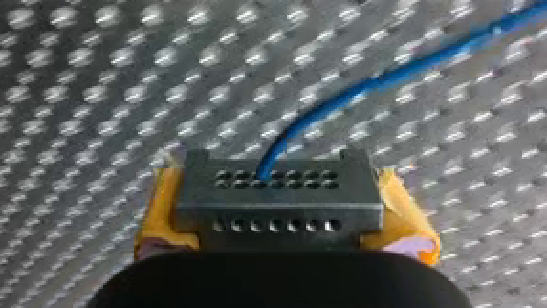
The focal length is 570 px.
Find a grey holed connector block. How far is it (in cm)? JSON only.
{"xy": [280, 194], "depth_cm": 11.5}
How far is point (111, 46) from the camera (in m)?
0.25
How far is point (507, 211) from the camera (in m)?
0.27
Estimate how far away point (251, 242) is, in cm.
11.5
